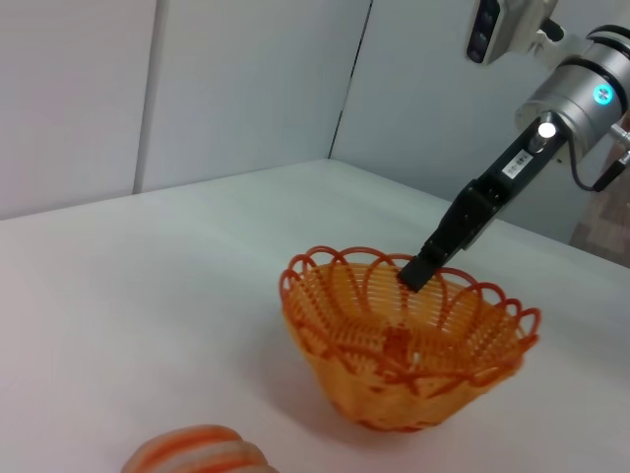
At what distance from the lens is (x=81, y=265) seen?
0.413 metres

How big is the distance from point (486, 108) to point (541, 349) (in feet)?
1.426

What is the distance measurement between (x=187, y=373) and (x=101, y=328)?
61mm

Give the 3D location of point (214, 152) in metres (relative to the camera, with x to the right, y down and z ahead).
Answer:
(-0.102, -0.094, 0.648)

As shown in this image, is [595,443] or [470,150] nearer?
[595,443]

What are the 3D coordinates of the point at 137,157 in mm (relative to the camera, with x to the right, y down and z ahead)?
(-155, -75, 547)

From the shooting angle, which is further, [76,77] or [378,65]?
[378,65]

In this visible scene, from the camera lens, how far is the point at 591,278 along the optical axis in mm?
675

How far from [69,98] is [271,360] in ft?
0.844

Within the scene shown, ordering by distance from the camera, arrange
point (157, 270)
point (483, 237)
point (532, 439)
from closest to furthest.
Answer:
1. point (532, 439)
2. point (157, 270)
3. point (483, 237)

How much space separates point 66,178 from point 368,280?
0.264 meters

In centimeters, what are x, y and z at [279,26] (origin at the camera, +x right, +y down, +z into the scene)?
(-3.2, -23.1, 65.3)

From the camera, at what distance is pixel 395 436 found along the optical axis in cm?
32.5

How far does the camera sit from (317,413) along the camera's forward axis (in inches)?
12.86

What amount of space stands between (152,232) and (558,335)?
34.8 centimetres

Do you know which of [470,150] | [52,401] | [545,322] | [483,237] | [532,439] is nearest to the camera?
[52,401]

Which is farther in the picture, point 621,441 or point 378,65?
point 378,65

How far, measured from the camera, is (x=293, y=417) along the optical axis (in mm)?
318

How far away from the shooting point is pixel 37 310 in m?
0.350

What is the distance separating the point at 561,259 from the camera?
71.4cm

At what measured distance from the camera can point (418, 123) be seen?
0.850 meters

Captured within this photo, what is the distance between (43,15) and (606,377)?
0.479 meters

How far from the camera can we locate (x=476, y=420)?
1.175ft
